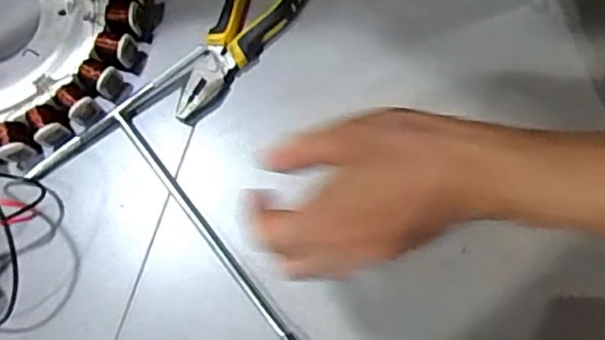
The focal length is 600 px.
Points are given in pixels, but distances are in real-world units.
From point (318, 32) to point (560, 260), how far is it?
0.879 feet

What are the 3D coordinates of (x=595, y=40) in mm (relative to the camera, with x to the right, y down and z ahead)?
(252, -111, 498)

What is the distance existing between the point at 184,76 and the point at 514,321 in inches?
12.82

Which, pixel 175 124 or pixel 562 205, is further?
pixel 175 124

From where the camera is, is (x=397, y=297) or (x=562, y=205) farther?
(x=397, y=297)

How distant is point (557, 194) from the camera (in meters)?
0.23

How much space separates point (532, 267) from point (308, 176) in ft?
0.79

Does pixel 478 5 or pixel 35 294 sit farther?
pixel 478 5

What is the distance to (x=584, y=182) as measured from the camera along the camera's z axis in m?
0.23

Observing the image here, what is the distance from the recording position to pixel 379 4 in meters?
0.52

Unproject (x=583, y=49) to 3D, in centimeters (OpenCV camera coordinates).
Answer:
(23.9, -10.2, 49.5)

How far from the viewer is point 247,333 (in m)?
0.46

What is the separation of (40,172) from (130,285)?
11.3 cm

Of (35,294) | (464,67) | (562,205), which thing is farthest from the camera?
(464,67)

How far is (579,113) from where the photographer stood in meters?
0.49

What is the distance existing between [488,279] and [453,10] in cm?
23.3

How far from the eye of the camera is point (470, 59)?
0.51m

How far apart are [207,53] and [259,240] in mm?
222

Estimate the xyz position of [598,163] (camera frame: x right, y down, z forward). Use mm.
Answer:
(114, -2, 226)

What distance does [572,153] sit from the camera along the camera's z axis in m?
0.23

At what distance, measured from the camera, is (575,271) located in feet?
1.51

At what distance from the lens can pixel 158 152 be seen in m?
0.48

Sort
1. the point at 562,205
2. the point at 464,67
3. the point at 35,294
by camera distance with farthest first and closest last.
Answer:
the point at 464,67, the point at 35,294, the point at 562,205
